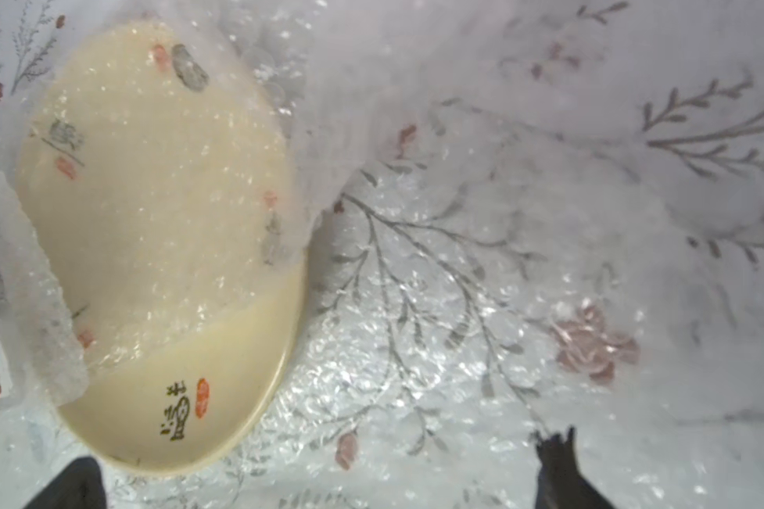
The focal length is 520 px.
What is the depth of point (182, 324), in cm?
20.0
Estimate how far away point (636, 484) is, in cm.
12.7
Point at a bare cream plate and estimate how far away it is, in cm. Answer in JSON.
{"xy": [152, 182], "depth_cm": 20.8}
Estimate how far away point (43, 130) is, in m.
0.23
